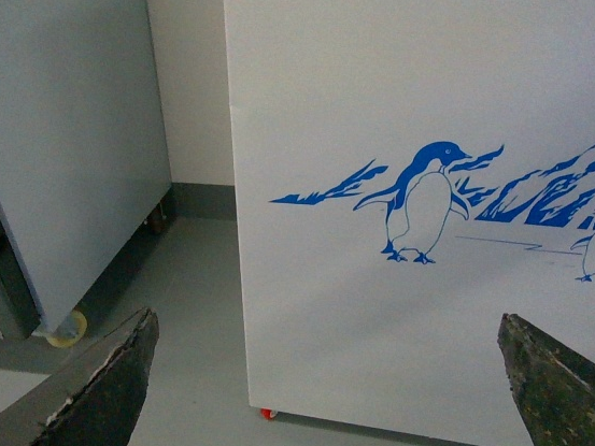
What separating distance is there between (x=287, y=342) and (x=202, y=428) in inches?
9.14

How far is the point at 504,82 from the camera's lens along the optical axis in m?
0.34

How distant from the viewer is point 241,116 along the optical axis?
0.39 m

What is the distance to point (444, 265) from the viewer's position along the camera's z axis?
1.395 feet

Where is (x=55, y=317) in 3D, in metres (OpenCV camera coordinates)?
(-0.403, 0.158, 0.697)

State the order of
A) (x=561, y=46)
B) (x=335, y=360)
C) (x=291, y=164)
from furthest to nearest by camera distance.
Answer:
1. (x=335, y=360)
2. (x=291, y=164)
3. (x=561, y=46)

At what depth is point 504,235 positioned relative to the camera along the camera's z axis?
396 millimetres

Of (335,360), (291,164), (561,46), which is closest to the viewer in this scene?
(561,46)

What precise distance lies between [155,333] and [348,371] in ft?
1.52

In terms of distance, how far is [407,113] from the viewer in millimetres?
360

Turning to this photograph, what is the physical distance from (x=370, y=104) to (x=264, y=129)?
97mm

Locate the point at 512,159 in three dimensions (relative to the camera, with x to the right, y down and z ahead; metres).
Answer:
(0.180, -0.053, 0.362)

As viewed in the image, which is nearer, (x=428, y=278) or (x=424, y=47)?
(x=424, y=47)

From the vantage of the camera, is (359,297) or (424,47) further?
(359,297)

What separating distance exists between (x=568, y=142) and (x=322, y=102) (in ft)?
0.66

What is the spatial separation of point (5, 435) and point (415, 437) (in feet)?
2.21

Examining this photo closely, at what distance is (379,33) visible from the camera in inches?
13.33

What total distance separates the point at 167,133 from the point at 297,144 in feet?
2.74

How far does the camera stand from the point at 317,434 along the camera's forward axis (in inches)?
24.68

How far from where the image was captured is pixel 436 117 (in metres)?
0.36

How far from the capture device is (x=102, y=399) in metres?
0.07

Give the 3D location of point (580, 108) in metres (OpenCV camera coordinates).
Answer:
(0.219, -0.089, 0.336)
